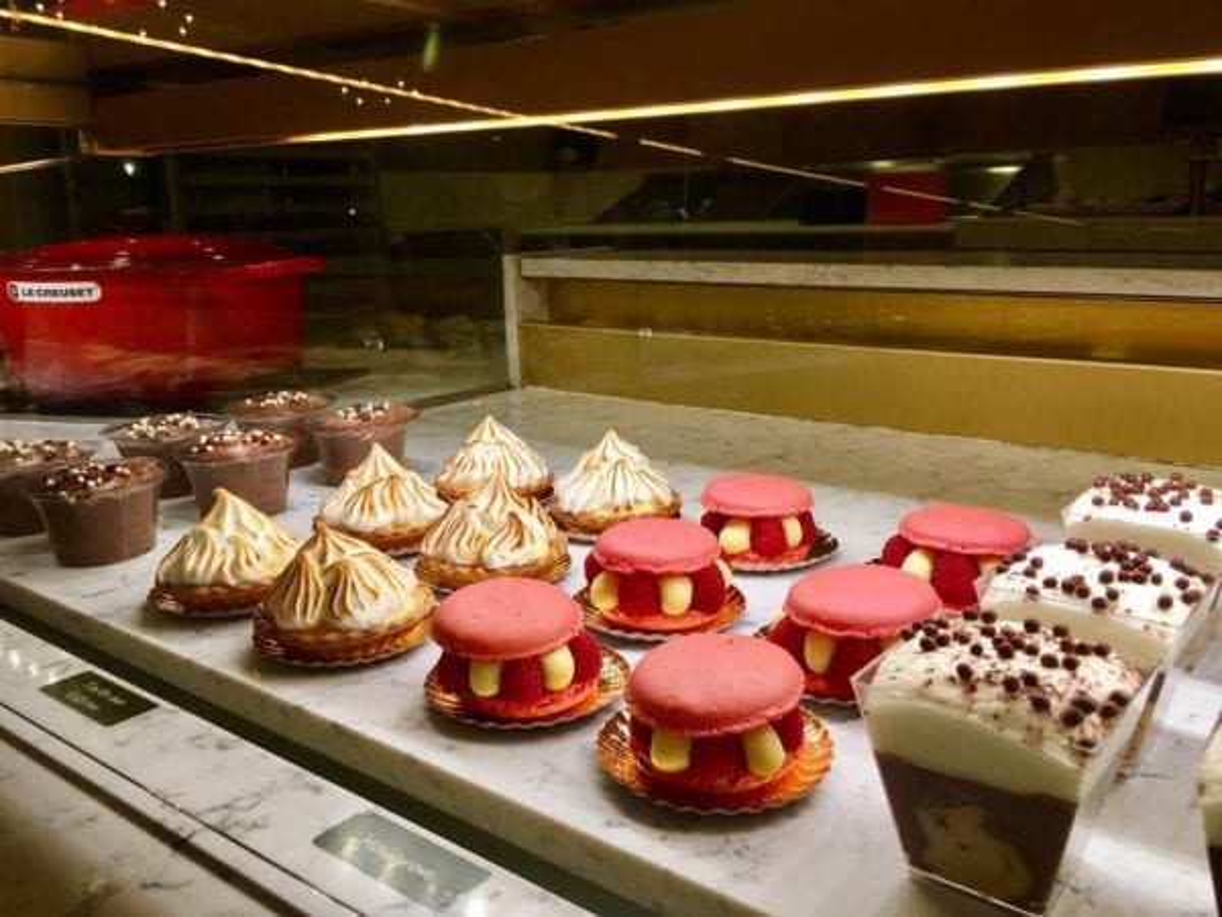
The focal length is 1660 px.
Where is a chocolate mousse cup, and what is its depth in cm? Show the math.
Location: (98, 508)
Endpoints: (41, 514), (155, 502)
Size in pixels = √((155 − 41)² + (514 − 502)²) = 115 px
True size ≈ 6.4 cm
Distance = focal length × true size ÷ size in pixels = 1660 × 6.4 ÷ 115 = 92.4 cm
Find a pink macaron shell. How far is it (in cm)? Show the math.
Location: (713, 685)
Endpoints: (628, 691), (803, 679)
Size in pixels = √((803 − 628)² + (691 − 679)²) = 175 px
True size ≈ 6.8 cm
Distance = focal length × true size ÷ size in pixels = 1660 × 6.8 ÷ 175 = 64.5 cm
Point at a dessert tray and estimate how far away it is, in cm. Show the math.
Location: (705, 801)
Endpoints: (599, 765), (825, 773)
Size in pixels = √((825 − 599)² + (773 − 765)²) = 226 px
True size ≈ 8.9 cm
Distance = focal length × true size ÷ size in pixels = 1660 × 8.9 ÷ 226 = 65.4 cm
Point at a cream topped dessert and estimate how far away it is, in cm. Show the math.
Location: (996, 746)
Endpoints: (972, 889), (1021, 622)
Size in pixels = √((1021 − 972)² + (889 − 622)²) = 271 px
True size ≈ 9.4 cm
Distance = focal length × true size ÷ size in pixels = 1660 × 9.4 ÷ 271 = 57.6 cm
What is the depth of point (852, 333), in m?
1.226
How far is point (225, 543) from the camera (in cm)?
86.1
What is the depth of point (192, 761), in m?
0.710
